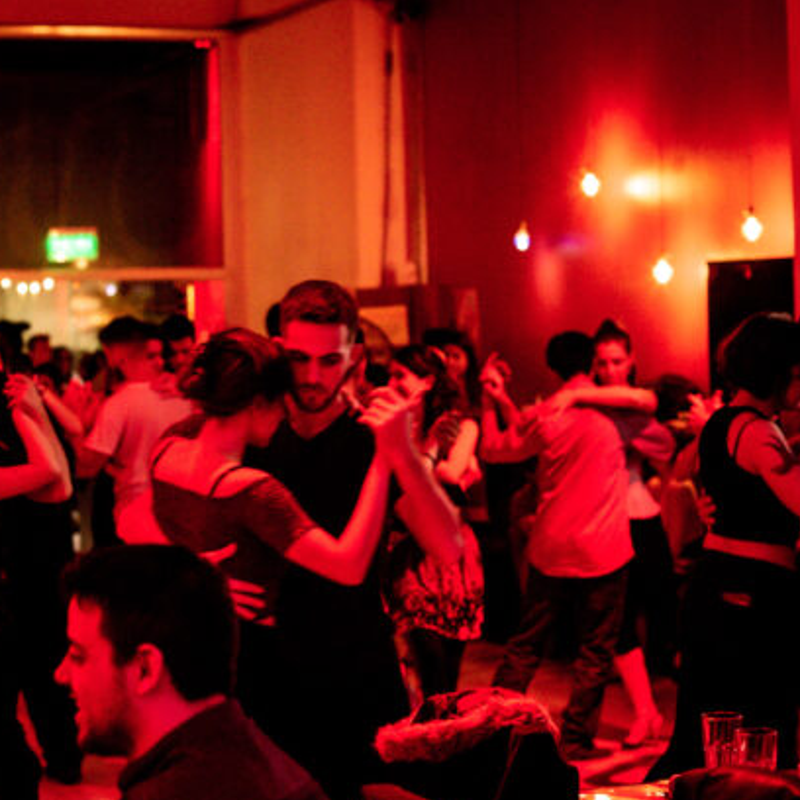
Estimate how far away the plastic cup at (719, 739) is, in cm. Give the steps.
Opposite edges: (722, 710), (722, 766)
Actual size ≈ 10.3 cm
Size in pixels = 766 - 710 = 56 px
Focal length ≈ 1830 px
Distance from the camera = focal length × actual size / size in pixels = 1830 × 10.3 / 56 = 336.6 cm
